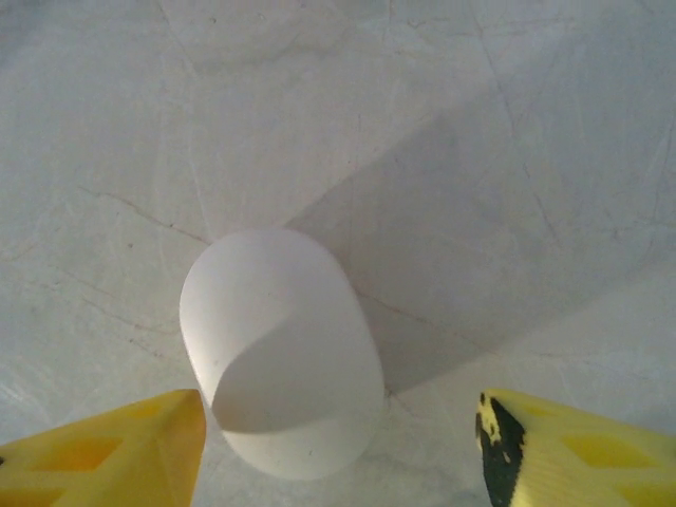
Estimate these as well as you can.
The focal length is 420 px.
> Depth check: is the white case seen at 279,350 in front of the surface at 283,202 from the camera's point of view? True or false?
true
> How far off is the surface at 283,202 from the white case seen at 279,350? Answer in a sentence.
distance from the white case seen at 279,350 to the surface at 283,202 is roughly 0.043 m
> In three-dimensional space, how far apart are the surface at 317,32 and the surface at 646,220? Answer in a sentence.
The surface at 317,32 and the surface at 646,220 sit about 0.101 m from each other.
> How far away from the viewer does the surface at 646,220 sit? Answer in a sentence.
From where the picture was taken, the surface at 646,220 is about 0.108 m away.
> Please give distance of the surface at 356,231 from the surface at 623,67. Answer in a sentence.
The distance separating the surface at 356,231 and the surface at 623,67 is roughly 0.081 m.
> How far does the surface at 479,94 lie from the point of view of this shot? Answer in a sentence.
The surface at 479,94 is at a depth of 0.110 m.
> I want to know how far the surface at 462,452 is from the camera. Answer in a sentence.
The camera is separated from the surface at 462,452 by 0.114 m.
